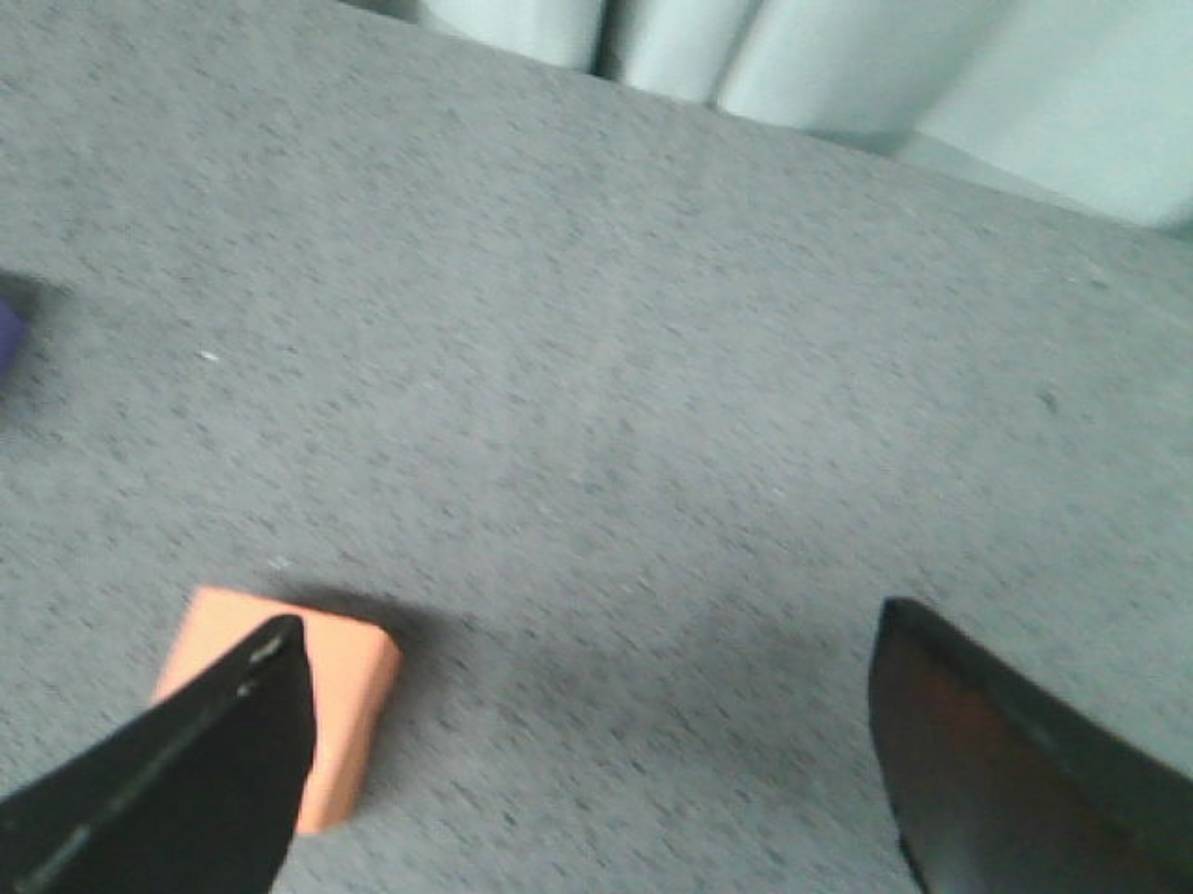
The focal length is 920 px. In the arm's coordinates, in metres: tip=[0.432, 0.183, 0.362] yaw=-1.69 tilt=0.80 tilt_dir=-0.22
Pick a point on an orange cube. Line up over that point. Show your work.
Orange cube: pixel (355, 656)
Going straight down, the gripper lands at: (543, 794)
Gap right in the picture ~ -0.061 m
Gap up in the picture ~ 0.036 m
Picture right, in the arm's axes = (cos(yaw), sin(yaw)) = (cos(-1.69), sin(-1.69)) = (-0.119, -0.993)
Picture up, in the arm's axes = (-sin(yaw), cos(yaw)) = (0.993, -0.119)
Move = gap right * picture right + gap up * picture up = -0.061 * (-0.119, -0.993) + 0.036 * (0.993, -0.119) = (0.043, 0.056) m
New position = tip + move = (0.432, 0.183) + (0.043, 0.056) = (0.475, 0.239) m
Distance to move = sqrt(0.043**2 + 0.056**2) = 0.071 m
Already lined up (within 0.02 m)? 0.071 >= 0.02, so no
